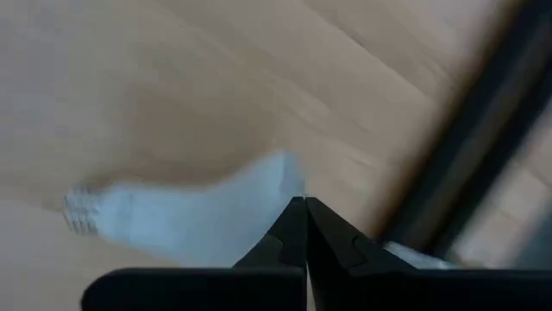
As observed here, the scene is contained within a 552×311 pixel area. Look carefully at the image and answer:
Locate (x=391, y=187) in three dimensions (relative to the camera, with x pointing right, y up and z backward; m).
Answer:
(0.086, -0.023, -0.215)

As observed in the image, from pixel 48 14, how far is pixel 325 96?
0.494ft

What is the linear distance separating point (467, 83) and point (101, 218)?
0.862ft

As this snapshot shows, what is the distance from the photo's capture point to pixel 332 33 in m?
0.169

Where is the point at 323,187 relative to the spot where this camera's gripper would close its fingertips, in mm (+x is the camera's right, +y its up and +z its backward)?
(22, -4, -91)

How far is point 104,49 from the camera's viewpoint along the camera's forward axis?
143 mm

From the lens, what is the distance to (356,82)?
18.2 cm

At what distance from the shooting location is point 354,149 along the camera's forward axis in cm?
19.8

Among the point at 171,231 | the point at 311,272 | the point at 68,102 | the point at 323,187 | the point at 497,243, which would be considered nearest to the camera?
the point at 311,272

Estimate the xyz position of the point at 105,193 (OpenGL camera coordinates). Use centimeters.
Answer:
(-10.1, -2.1, -16.4)

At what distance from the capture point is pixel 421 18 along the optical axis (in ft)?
0.591

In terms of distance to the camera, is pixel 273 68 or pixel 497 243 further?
pixel 497 243

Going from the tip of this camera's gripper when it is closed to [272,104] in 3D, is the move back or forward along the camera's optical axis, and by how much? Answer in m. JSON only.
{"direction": "forward", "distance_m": 0.064}

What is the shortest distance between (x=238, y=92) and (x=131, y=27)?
0.208 ft

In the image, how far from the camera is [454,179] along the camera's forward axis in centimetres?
20.9

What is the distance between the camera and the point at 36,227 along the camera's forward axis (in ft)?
0.527

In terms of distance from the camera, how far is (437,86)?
0.651 ft

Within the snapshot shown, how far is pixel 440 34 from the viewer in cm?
18.7

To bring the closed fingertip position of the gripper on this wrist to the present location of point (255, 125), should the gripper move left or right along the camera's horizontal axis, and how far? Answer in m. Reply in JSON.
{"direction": "left", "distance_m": 0.025}

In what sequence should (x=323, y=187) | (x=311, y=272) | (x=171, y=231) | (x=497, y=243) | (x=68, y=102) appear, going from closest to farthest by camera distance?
1. (x=311, y=272)
2. (x=68, y=102)
3. (x=171, y=231)
4. (x=323, y=187)
5. (x=497, y=243)

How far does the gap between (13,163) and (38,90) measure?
0.043 metres

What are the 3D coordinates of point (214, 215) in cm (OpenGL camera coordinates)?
(-4.2, -3.8, -18.4)

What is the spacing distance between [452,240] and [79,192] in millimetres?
269

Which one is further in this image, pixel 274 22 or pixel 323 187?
pixel 323 187

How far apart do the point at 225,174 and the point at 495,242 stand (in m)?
0.258

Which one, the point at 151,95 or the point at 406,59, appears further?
the point at 406,59

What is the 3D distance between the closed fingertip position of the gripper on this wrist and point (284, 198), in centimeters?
8.5
